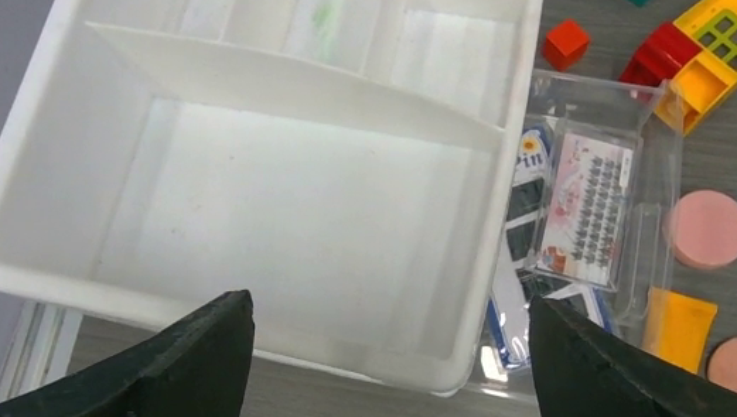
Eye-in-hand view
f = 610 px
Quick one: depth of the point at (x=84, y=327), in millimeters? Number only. 467
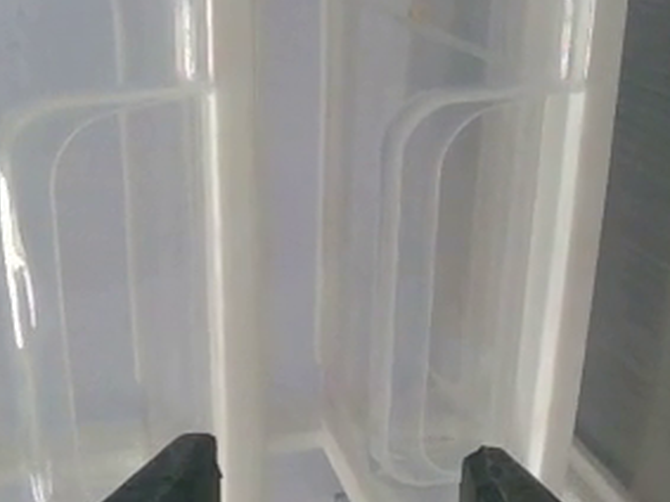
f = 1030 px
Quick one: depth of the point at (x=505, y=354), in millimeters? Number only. 200
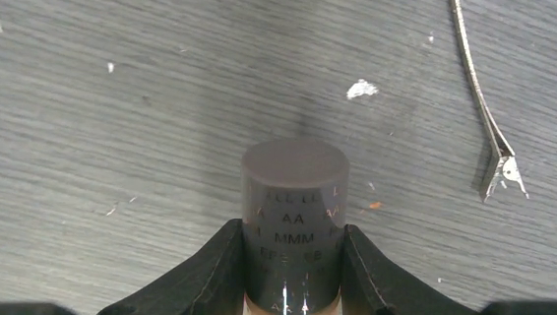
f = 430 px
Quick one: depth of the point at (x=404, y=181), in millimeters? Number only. 158
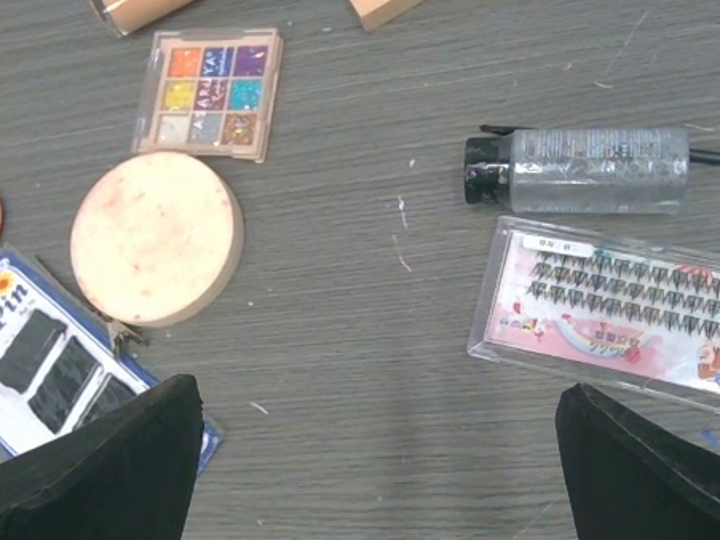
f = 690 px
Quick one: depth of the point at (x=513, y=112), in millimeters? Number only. 331
